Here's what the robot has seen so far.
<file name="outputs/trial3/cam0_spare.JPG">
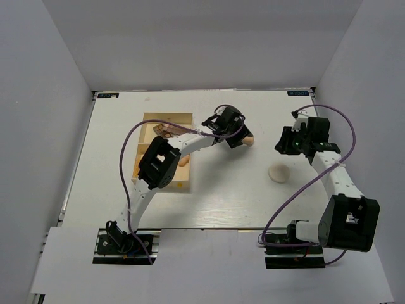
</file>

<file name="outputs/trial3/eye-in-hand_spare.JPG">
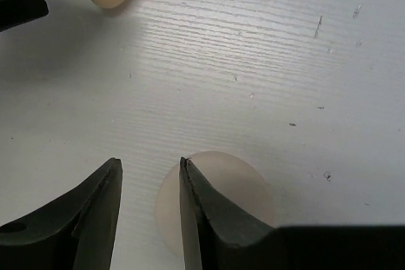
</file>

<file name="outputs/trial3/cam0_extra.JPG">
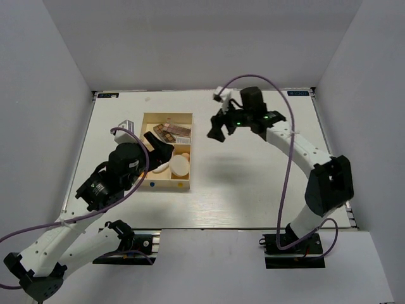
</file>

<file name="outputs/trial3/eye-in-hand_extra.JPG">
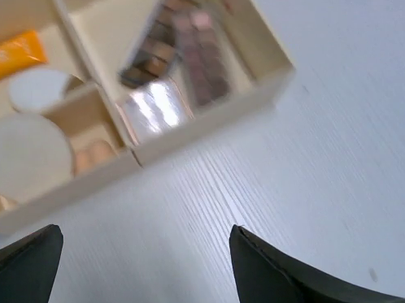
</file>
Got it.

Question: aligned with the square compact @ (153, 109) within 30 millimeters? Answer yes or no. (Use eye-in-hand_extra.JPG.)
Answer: No

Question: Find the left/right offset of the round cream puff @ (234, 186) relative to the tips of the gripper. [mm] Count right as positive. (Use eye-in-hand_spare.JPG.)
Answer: 56

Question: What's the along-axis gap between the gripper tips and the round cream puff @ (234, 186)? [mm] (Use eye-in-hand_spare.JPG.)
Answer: 41

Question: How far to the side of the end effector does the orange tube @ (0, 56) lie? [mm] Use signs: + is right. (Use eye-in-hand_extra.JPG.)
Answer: -183

